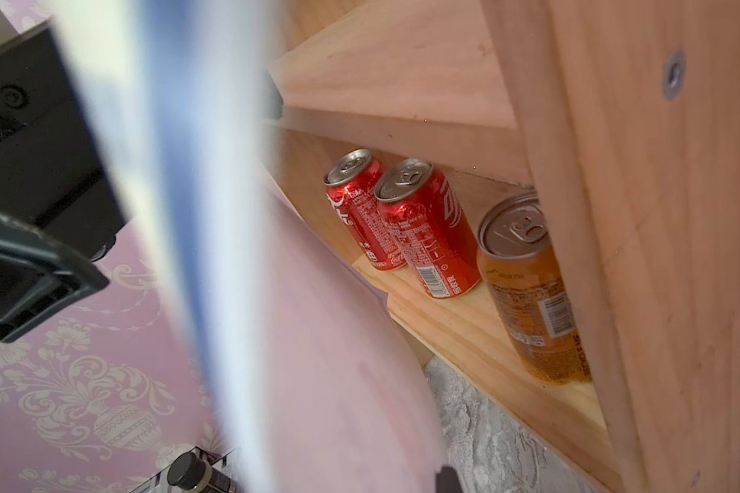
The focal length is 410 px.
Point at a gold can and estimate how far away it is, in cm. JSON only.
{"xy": [519, 261], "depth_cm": 21.5}
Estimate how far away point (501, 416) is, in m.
0.523
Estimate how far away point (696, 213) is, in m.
0.123
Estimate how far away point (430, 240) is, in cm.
33.5
